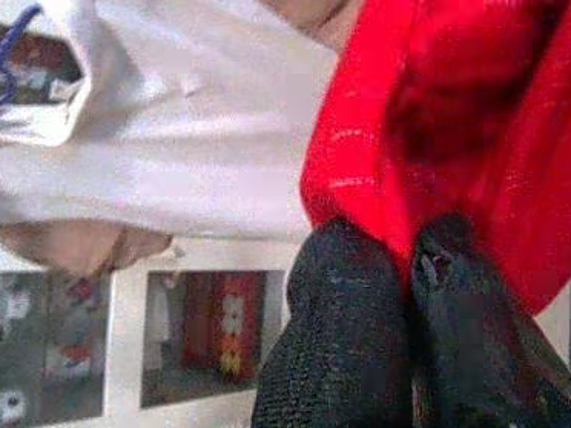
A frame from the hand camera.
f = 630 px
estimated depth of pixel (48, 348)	983 mm
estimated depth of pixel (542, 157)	95 mm
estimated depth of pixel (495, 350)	61 mm
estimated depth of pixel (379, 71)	94 mm
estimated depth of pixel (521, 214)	97 mm
